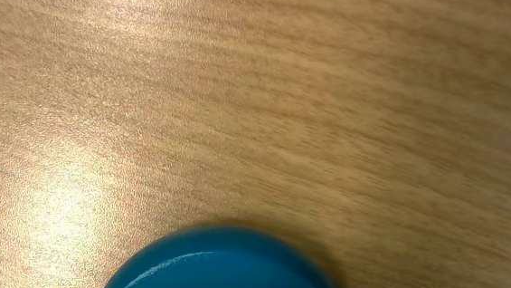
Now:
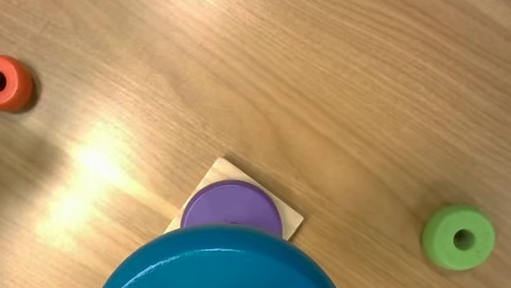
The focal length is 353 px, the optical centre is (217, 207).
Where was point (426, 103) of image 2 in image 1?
[441, 205]
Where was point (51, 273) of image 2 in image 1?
out of view
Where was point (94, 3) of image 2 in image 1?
out of view
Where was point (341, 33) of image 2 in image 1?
[129, 63]
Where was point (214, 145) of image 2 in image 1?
out of view
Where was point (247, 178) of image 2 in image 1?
out of view
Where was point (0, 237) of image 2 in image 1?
out of view
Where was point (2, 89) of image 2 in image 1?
out of view
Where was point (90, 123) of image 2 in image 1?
out of view
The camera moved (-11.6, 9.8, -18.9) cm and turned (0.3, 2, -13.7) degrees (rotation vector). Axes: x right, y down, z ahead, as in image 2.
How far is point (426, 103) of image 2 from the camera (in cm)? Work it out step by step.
Match in image 1: (441, 205)
Lens distortion: small
With the camera's turn undone = (441, 205) rotated by (-0.3, -2, 13.7) degrees = (418, 257)
Disparity in y = 257 - 103 = 154 px
Pixels from centre = 257 - 207 = 50 px
Depth = (focal length * move down - pixels from centre * move ahead) / disparity = (353 * 9.8 - 50 * (-18.9)) / 154 = (3459.4 - (-945)) / 154 = 4404.4 / 154 = 28.6 cm
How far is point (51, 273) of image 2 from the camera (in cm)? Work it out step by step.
Match in image 1: out of view, so can't triangulate
Depth by eye ≈ 31.1 cm
